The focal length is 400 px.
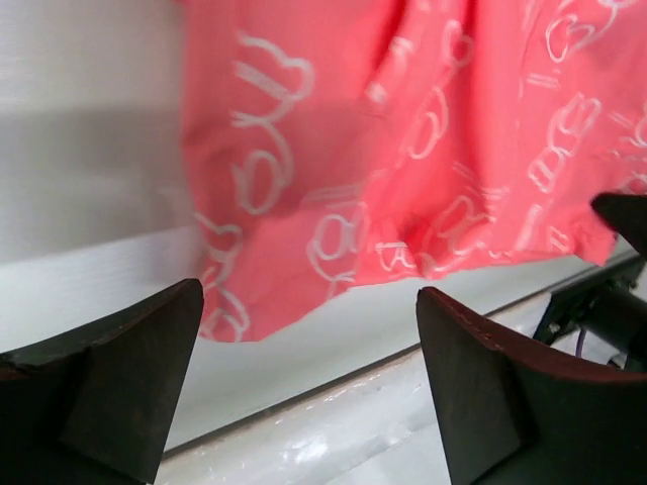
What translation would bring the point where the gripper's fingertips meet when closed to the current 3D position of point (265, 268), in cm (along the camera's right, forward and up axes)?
(-1.9, 1.9, 0.7)

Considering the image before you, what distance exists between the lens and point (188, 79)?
139 millimetres

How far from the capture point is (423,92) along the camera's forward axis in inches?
6.84

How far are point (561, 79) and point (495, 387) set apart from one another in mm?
228

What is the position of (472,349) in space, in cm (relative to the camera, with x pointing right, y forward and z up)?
(3.5, 9.4, -2.4)

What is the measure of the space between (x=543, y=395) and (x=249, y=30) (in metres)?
0.13

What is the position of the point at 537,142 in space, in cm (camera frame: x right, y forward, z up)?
(14.1, 25.9, 6.8)

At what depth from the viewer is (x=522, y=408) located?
0.07m

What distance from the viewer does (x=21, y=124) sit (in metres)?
0.12

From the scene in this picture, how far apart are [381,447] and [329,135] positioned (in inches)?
13.48

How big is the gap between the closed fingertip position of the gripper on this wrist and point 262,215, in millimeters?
38

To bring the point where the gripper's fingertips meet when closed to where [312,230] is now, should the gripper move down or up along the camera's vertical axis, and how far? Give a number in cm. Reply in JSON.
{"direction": "up", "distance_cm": 2.3}

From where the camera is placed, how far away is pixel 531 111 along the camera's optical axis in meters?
0.24

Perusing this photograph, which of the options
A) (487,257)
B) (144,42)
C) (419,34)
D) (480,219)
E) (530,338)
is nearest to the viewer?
(530,338)

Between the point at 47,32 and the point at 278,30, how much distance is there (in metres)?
0.07

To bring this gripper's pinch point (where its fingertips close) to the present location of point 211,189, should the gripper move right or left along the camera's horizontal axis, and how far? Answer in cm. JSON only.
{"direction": "left", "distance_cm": 3.8}

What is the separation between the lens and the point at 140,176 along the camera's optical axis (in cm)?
14.9

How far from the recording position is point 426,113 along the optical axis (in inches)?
7.55

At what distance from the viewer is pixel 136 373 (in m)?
0.10

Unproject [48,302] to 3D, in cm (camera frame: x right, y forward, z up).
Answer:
(-10.9, 15.5, -2.2)

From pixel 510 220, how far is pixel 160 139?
241 millimetres

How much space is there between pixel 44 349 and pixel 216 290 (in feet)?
0.28

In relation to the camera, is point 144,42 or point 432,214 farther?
point 432,214

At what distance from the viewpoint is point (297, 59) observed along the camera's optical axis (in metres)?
0.14

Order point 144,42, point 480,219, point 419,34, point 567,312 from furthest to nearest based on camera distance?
1. point 567,312
2. point 480,219
3. point 419,34
4. point 144,42

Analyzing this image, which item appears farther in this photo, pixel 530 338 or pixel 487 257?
pixel 487 257
